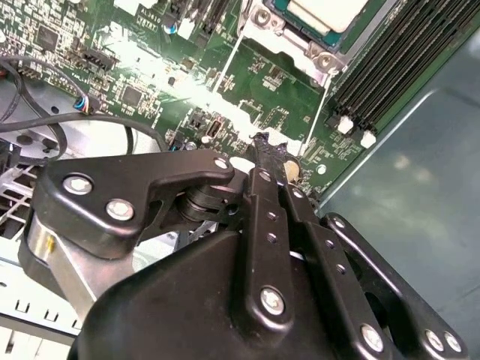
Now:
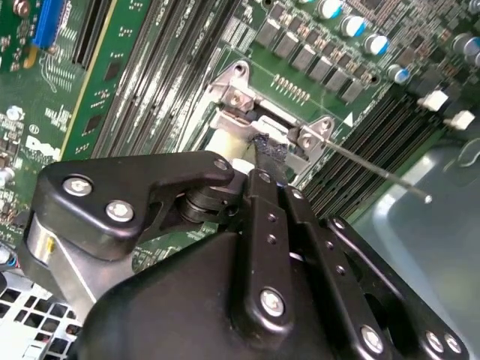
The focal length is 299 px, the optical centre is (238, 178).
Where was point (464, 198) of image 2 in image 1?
out of view
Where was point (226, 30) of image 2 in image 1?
out of view
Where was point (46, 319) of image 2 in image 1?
hidden
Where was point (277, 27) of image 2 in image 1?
out of view
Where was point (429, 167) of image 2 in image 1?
out of view
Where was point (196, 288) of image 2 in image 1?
on the gripper
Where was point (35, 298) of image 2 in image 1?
hidden
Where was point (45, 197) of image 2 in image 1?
on the gripper
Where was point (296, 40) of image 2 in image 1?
out of view
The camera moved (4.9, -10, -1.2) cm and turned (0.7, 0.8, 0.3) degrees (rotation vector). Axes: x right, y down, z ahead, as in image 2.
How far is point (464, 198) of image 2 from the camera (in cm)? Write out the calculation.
In image 1: out of view, so can't triangulate
Estimated depth: about 14.7 cm
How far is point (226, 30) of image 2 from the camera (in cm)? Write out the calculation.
In image 1: out of view, so can't triangulate
Estimated depth: about 13.9 cm
